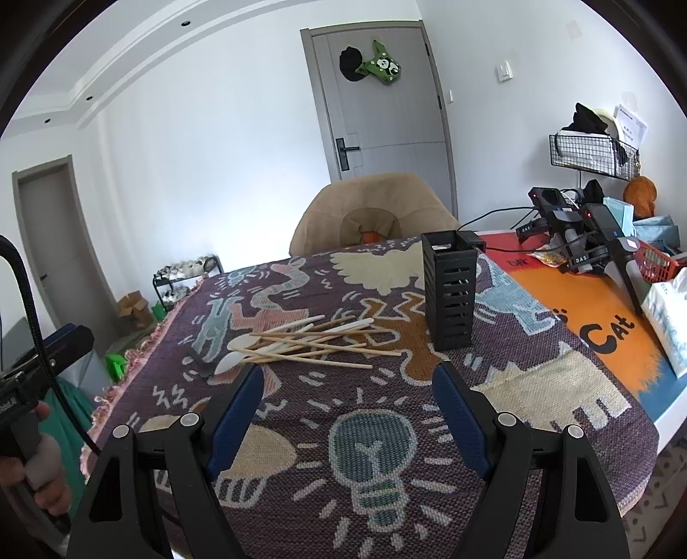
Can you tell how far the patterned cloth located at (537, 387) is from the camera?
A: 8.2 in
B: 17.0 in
A
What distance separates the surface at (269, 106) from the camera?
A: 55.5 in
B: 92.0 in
A
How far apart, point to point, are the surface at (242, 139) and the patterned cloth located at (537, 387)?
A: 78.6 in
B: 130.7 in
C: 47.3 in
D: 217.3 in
A
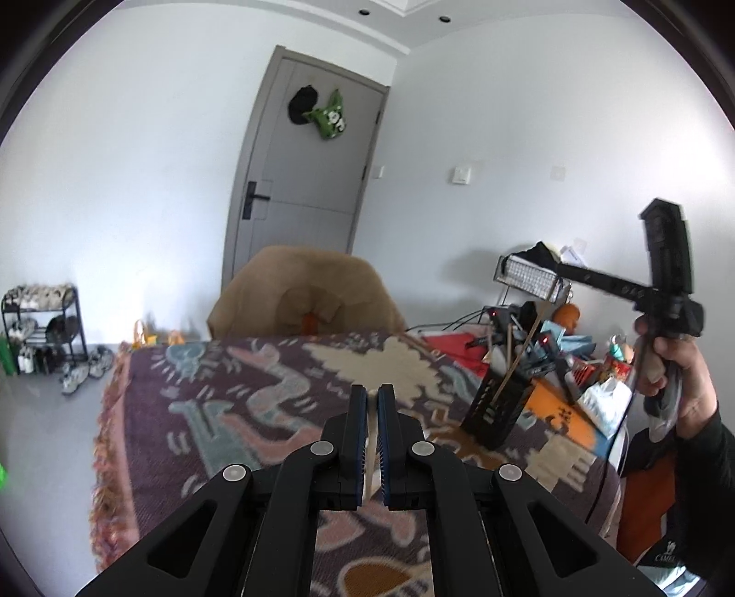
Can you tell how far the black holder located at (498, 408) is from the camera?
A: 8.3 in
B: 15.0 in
B
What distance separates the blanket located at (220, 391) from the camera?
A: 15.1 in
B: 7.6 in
A
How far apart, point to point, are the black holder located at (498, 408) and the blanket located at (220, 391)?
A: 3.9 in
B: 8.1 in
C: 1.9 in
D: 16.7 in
D
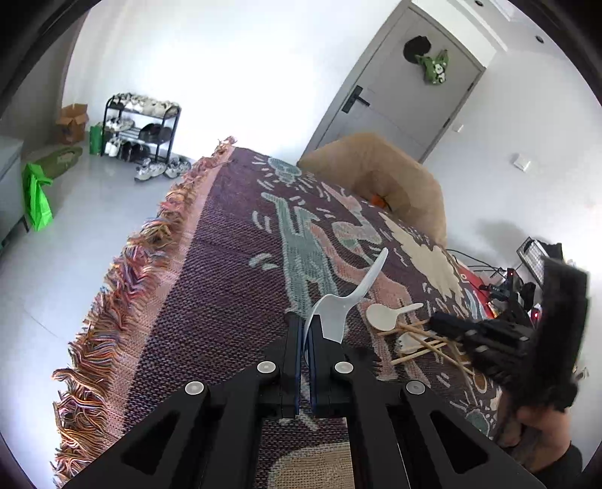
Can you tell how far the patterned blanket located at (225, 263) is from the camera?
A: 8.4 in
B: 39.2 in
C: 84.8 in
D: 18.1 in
A
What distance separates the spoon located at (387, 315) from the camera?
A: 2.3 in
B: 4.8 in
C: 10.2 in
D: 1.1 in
C
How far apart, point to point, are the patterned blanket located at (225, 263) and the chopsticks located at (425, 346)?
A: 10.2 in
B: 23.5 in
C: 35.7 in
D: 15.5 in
A
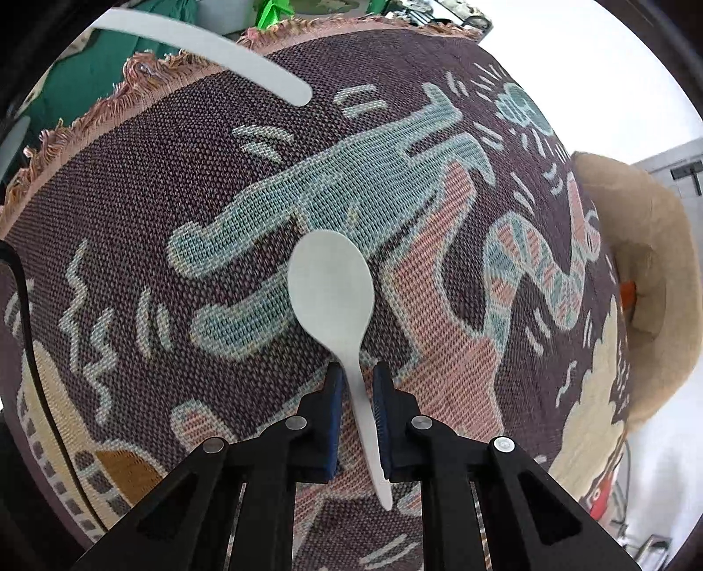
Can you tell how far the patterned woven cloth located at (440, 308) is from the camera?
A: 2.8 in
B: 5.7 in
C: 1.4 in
B
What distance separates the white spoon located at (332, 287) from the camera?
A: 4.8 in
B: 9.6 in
A
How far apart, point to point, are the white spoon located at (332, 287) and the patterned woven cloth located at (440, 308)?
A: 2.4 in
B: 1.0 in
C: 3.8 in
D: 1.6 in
A
